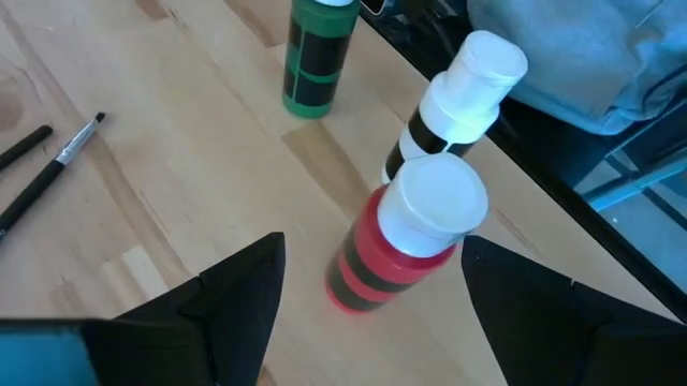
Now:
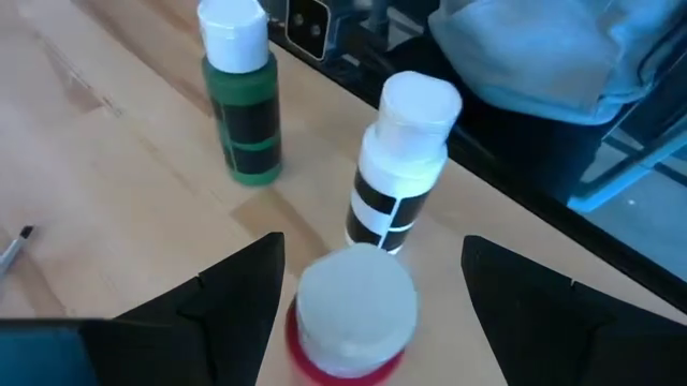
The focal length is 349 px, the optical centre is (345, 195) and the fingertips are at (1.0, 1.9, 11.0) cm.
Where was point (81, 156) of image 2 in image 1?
[148, 59]
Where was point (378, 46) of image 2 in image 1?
[433, 11]
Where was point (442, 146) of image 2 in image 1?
[499, 102]
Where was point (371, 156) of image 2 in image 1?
[436, 98]
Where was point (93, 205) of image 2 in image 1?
[159, 106]
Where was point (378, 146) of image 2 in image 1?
[445, 91]
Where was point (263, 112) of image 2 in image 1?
[335, 47]
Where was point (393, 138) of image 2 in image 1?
[461, 85]
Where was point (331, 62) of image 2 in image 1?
[384, 19]
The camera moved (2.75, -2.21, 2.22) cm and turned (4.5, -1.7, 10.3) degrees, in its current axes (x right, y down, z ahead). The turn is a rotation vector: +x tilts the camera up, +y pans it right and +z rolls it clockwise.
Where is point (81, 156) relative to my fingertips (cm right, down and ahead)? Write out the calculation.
In image 1: (148, 59)
Lens distortion: small
Corrected for the turn = (148, 59) rotated by (-4.5, 1.7, -10.3) degrees = (148, 126)
Parallax in x = 148 - 81 = 67 px
Pixels from centre = 148 - 345 = -197 px
Depth = (focal length × move right - pixels from centre × move ahead) / parallax = (349 × 2.75 - (-197) × 2.22) / 67 = (959.75 - (-437.34)) / 67 = 1397.09 / 67 = 20.9 cm
Right of the camera ≈ -16.1 cm
Down from the camera ≈ -2.4 cm
From the fingertips = (right, down, depth) - fingertips = (-16.1, -2.4, 20.9) - (1.0, 1.9, 11.0) = (-17.1, -4.3, 9.9) cm
If I closed now, would that point be between the fingertips? no
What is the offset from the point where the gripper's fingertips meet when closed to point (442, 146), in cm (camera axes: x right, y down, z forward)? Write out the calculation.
In image 1: (499, 102)
Lens distortion: small
Corrected for the turn = (499, 102) rotated by (-4.5, 1.7, -10.3) degrees = (492, 103)
Parallax in x = 492 - 442 = 50 px
Pixels from centre = 492 - 345 = 147 px
Depth = (focal length × move right - pixels from centre × move ahead) / parallax = (349 × 2.75 - 147 × 2.22) / 50 = (959.75 - 326.34) / 50 = 633.41 / 50 = 12.7 cm
Right of the camera = (x - centre x) × depth / focal length = (442 - 345) × 12.7 / 349 = 3.5 cm
Down from the camera = (y - centre y) × depth / focal length = (146 - 195) × 12.7 / 349 = -1.8 cm
From the fingertips = (right, down, depth) - fingertips = (3.5, -1.8, 12.7) - (1.0, 1.9, 11.0) = (2.5, -3.7, 1.7) cm
If I closed now, would that point be between the fingertips? no
